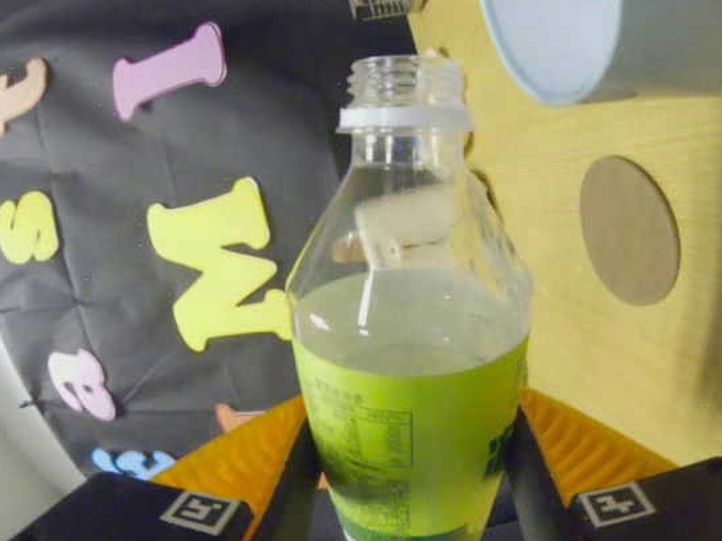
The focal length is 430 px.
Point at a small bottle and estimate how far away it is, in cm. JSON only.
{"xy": [410, 281], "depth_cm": 8.9}
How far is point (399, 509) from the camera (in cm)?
9.5
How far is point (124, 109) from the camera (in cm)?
76.6
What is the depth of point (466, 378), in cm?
8.6
